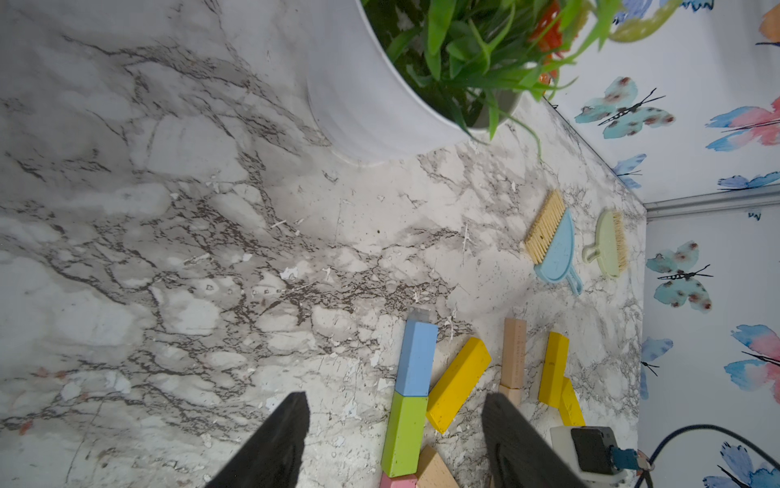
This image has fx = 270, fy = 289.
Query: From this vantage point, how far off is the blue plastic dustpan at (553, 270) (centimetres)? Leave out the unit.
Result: 40.3
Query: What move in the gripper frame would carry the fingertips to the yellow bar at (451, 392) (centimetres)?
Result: 5.6 to the right, 14.9 down and 11.7 forward
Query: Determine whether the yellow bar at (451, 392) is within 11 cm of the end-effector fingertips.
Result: no
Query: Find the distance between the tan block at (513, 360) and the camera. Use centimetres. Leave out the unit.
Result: 32.7
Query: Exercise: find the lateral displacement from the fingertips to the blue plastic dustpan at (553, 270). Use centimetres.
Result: 23.6 to the right
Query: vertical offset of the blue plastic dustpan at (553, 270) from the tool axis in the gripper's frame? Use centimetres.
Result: 12.0 down
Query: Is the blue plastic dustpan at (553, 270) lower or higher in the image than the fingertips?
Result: higher
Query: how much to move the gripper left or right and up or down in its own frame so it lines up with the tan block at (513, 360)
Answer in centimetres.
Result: 14.3 to the right and 17.0 down
